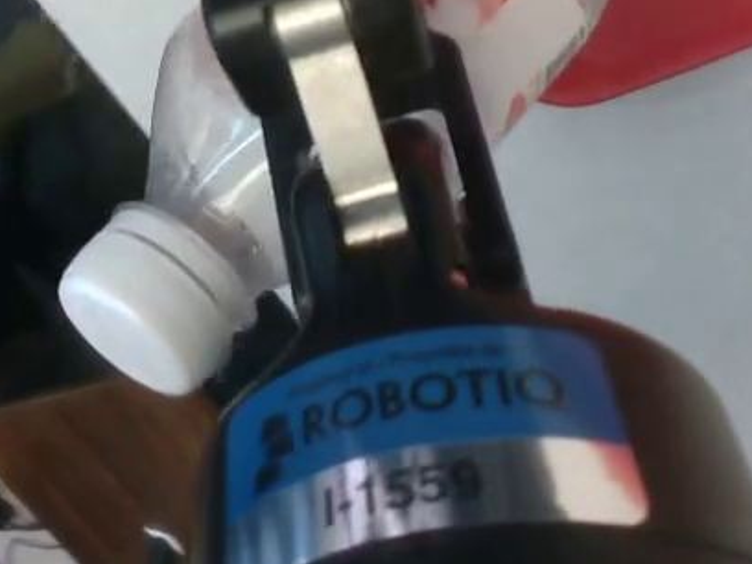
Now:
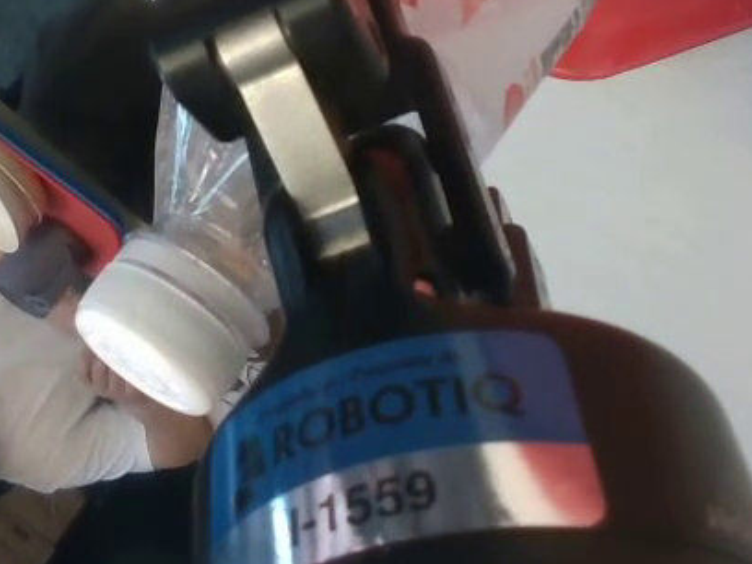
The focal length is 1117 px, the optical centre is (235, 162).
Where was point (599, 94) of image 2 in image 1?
[573, 136]
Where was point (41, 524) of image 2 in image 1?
out of view
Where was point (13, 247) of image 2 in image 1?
out of view
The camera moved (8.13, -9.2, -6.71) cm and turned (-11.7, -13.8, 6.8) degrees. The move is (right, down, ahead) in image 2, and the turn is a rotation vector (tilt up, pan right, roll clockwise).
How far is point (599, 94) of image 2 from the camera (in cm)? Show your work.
In image 1: (573, 136)
Lens distortion: small
Corrected for the turn = (573, 136) rotated by (11.7, 13.8, -6.8) degrees = (893, -178)
Disparity in x = 893 - 599 = 294 px
Pixels from centre = 893 - 235 = 658 px
Depth = (focal length * move right - pixels from centre * move ahead) / disparity = (1117 * 8.13 - 658 * (-6.71)) / 294 = (9081.21 - (-4415.18)) / 294 = 13496.39 / 294 = 45.9 cm
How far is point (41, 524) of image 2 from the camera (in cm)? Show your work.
In image 1: out of view, so can't triangulate
Depth ~ 300.3 cm
